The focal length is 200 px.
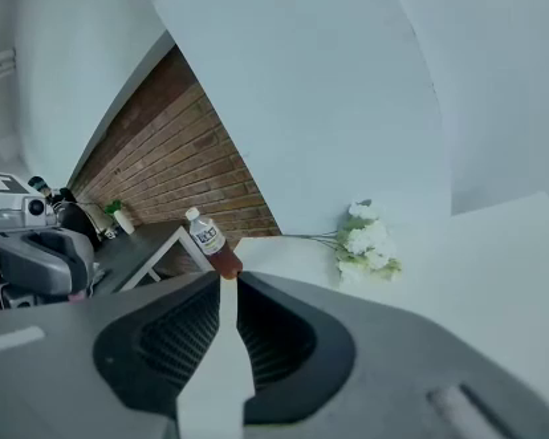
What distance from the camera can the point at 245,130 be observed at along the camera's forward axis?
39.0cm

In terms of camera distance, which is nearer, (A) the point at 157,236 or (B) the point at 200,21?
(B) the point at 200,21

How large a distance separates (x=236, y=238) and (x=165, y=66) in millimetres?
809

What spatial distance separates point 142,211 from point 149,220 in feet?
0.273

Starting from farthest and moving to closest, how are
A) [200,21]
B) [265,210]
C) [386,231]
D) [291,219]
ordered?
[265,210] → [291,219] → [386,231] → [200,21]

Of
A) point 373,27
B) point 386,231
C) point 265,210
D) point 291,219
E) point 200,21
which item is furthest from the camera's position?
point 265,210

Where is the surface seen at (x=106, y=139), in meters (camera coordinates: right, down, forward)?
(-0.936, -0.418, 0.811)

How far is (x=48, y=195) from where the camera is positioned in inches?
39.65

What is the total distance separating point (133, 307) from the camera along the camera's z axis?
0.181 ft

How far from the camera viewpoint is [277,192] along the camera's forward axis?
480 mm

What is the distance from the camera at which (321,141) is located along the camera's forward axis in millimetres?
357

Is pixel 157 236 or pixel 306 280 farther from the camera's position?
pixel 157 236

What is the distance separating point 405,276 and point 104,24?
99.7 centimetres

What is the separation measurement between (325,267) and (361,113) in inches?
12.11

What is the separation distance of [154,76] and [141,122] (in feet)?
0.808

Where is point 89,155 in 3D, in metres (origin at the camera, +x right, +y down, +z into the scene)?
(-1.304, -0.401, 0.991)

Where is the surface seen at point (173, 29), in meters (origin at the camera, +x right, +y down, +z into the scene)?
(-0.193, -0.388, 0.259)

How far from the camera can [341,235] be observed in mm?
415

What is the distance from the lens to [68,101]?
532mm

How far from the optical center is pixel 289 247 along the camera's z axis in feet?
1.757

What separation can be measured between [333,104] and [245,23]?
20.7 cm

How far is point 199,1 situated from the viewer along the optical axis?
0.697 feet

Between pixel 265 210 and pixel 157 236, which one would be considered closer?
pixel 265 210
